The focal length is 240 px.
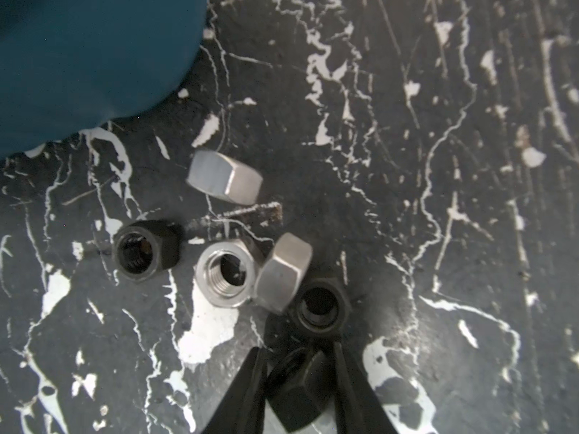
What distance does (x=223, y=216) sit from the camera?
0.104m

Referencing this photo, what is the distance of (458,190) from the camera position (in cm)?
8.8

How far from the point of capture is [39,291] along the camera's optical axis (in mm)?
119

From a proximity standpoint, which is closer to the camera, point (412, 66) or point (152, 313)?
point (412, 66)

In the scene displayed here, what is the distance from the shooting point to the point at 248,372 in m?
0.077

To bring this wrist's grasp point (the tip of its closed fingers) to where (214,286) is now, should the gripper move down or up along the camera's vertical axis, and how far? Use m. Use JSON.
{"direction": "up", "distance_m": 0.027}

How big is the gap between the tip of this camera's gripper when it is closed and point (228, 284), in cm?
4.0

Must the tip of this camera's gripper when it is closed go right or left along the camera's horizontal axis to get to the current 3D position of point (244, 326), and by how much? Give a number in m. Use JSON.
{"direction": "left", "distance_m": 0.024}

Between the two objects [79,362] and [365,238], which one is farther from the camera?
[79,362]

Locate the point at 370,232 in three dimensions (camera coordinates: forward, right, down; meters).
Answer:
(0.094, 0.032, 0.006)

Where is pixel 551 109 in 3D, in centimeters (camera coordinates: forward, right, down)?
(8.2, 9.4, -3.6)

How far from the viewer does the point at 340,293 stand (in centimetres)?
8.9

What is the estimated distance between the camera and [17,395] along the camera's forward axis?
0.123 metres

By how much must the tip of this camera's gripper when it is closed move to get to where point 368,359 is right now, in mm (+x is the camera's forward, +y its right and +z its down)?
(1, 27, 2)

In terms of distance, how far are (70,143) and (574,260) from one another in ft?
0.683

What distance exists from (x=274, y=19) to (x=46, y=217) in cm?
13.0

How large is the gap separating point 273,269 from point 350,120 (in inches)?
2.39

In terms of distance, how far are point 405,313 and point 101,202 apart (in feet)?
0.450

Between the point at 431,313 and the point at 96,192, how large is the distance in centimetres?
14.9

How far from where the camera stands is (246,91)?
10.0cm

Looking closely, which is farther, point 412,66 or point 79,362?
point 79,362

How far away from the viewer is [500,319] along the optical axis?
87 millimetres

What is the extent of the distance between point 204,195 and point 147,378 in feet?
0.268

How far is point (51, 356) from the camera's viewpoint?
0.391 feet

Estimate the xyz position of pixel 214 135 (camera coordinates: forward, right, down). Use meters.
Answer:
(0.103, -0.031, -0.031)
